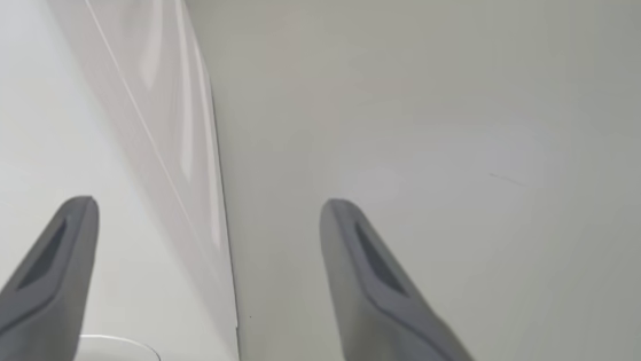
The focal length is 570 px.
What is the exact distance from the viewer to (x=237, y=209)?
0.60 meters

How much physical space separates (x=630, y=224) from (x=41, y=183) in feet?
1.59

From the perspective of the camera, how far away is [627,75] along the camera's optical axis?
0.67m

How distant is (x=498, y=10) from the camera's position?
77.7 cm

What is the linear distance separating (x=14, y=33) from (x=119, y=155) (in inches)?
3.21

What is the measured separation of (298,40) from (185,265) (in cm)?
52.8

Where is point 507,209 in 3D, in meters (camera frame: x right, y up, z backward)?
(0.166, -0.025, -0.568)

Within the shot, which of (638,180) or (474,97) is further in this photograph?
(474,97)

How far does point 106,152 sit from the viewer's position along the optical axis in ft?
0.88

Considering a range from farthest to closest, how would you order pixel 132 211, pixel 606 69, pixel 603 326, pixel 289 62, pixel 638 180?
1. pixel 289 62
2. pixel 606 69
3. pixel 638 180
4. pixel 603 326
5. pixel 132 211

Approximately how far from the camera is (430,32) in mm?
771

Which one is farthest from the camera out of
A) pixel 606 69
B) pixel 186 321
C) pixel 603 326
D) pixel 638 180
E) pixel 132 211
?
pixel 606 69

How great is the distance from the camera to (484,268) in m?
0.53

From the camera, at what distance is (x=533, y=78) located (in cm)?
68.3

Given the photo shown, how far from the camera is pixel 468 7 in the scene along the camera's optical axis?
0.80 m

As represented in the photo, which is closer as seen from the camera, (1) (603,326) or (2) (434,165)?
(1) (603,326)

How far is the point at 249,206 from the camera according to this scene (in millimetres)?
606

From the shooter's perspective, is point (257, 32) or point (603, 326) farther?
point (257, 32)

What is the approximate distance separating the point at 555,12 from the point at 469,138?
0.24 metres

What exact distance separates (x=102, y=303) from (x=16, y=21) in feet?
0.69

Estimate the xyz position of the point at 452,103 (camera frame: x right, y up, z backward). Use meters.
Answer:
(0.141, 0.087, -0.674)

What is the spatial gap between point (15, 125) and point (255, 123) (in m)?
0.46

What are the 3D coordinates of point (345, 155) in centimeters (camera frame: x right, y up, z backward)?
(2.5, 2.9, -64.3)
